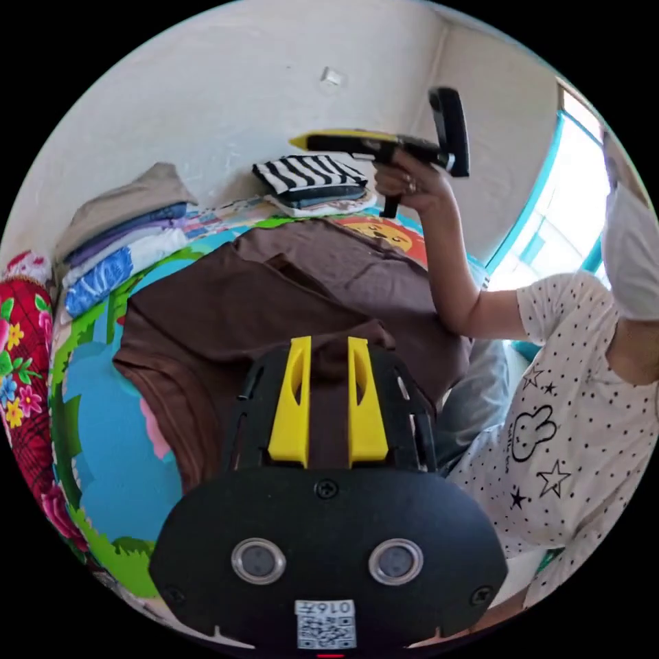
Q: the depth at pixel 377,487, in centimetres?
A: Depth: 4.5 cm.
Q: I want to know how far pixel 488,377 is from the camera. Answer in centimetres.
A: I'd estimate 50.1 cm.
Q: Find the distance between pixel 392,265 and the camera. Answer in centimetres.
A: I'd say 56.6 cm.
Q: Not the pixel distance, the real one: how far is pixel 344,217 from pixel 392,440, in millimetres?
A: Best guess: 967 mm.
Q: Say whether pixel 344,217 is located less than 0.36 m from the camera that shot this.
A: no
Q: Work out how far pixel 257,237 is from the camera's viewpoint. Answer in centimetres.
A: That's 54.2 cm.
